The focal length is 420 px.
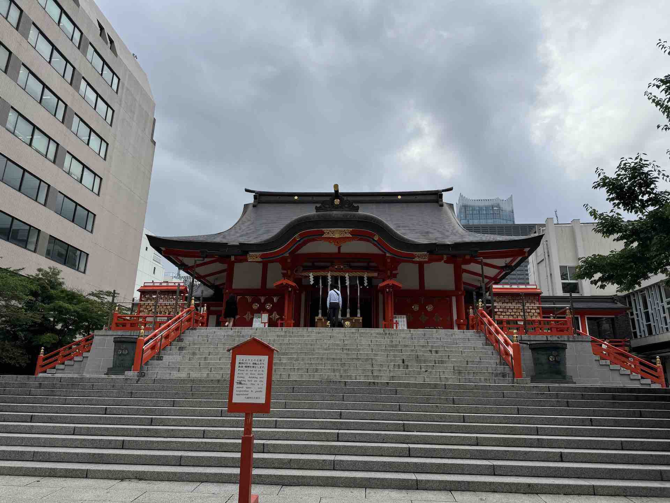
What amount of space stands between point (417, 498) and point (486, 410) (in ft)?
10.2

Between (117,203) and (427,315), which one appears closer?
(427,315)

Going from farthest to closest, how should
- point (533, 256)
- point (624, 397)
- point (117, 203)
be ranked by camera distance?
point (533, 256) → point (117, 203) → point (624, 397)

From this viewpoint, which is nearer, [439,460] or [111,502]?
[111,502]

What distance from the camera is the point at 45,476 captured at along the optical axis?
561cm

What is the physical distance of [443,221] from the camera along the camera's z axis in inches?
826

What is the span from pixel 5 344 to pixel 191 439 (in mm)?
12397

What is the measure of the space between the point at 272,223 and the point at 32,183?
1277 cm

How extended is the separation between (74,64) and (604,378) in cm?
3043

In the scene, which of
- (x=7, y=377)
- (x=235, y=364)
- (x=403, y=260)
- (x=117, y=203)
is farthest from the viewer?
(x=117, y=203)

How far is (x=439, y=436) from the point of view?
21.1ft

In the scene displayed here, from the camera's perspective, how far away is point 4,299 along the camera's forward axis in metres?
14.7

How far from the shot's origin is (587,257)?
31.1ft

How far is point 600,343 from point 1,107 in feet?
88.7

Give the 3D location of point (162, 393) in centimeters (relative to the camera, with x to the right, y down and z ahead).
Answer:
(-349, 287, 841)

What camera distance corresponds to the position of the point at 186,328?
13.5 metres

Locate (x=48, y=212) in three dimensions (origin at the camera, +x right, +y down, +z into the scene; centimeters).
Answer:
(-1553, -209, 2258)

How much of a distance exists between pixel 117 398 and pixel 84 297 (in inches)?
464

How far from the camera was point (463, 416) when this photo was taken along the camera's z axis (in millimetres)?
7199

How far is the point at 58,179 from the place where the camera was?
23406 millimetres

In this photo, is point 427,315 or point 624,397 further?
point 427,315

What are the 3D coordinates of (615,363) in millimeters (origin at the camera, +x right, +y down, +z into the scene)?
(8254, 3282, 12250)

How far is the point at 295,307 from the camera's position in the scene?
59.2 feet
